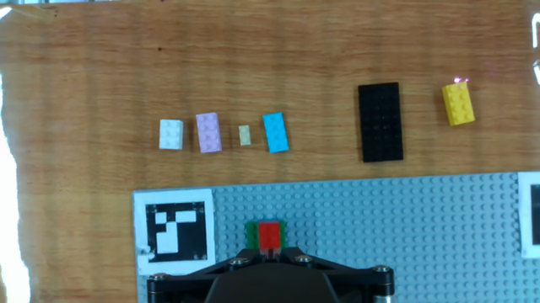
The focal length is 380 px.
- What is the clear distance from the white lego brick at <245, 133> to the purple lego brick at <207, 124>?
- 0.016 m
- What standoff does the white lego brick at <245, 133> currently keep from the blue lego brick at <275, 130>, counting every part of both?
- 0.012 m
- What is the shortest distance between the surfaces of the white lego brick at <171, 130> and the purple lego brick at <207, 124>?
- 0.013 m
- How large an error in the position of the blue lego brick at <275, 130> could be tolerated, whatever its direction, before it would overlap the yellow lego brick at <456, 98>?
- 0.130 m
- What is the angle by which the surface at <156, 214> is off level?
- 1 deg
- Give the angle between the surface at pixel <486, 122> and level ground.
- 0 deg
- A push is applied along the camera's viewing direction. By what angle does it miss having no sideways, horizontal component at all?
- 3 deg
